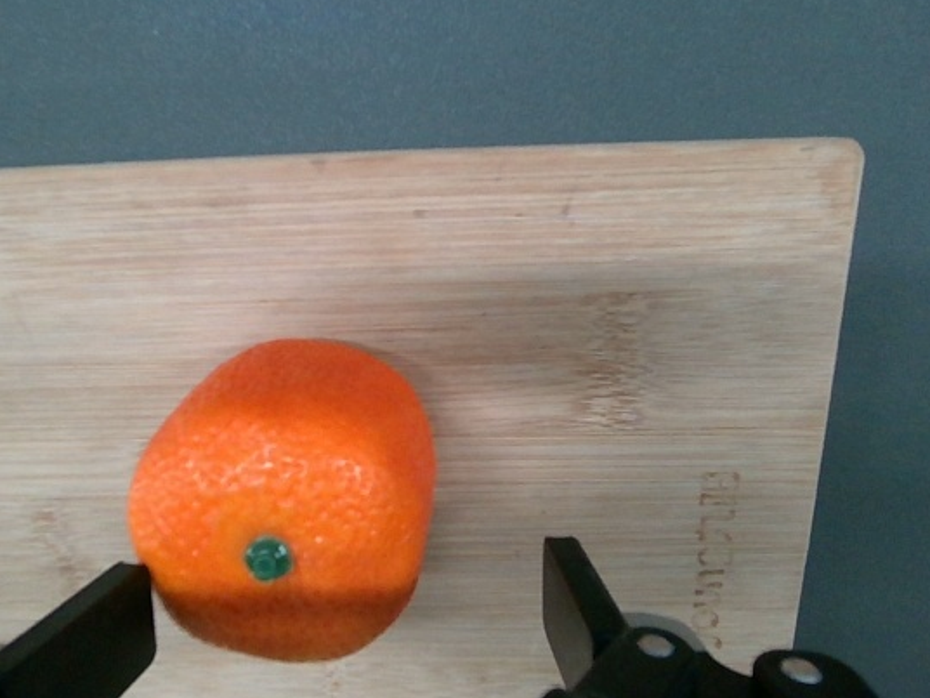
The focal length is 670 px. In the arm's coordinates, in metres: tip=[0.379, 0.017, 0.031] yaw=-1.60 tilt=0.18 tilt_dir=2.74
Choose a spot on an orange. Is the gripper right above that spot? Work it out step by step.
Orange: pixel (280, 495)
Where the gripper would land: (350, 582)
Error right in the picture ≈ -0.009 m
Error up in the picture ≈ 0.039 m
Picture right, in the arm's axes = (cos(yaw), sin(yaw)) = (cos(-1.60), sin(-1.60)) = (-0.029, -1.000)
Picture up, in the arm's axes = (-sin(yaw), cos(yaw)) = (1.000, -0.029)
Move = error right * picture right + error up * picture up = -0.009 * (-0.029, -1.000) + 0.039 * (1.000, -0.029) = (0.039, 0.008) m
Target = tip + move = (0.379, 0.017) + (0.039, 0.008) = (0.418, 0.025) m
Length of the move = sqrt(0.039^2 + 0.008^2) = 0.040 m
Lined up (within 0.02 m)? 0.040 >= 0.02, so no
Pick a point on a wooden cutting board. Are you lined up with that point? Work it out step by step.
Wooden cutting board: pixel (608, 320)
Where the gripper would land: (350, 582)
Error right in the picture ≈ 0.064 m
Error up in the picture ≈ 0.060 m
Picture right, in the arm's axes = (cos(yaw), sin(yaw)) = (cos(-1.60), sin(-1.60)) = (-0.029, -1.000)
Picture up, in the arm's axes = (-sin(yaw), cos(yaw)) = (1.000, -0.029)
Move = error right * picture right + error up * picture up = 0.064 * (-0.029, -1.000) + 0.060 * (1.000, -0.029) = (0.058, -0.066) m
Target = tip + move = (0.379, 0.017) + (0.058, -0.066) = (0.437, -0.049) m
Length of the move = sqrt(0.058^2 + (-0.066)^2) = 0.088 m
Lined up (within 0.02 m)? 0.088 >= 0.02, so no
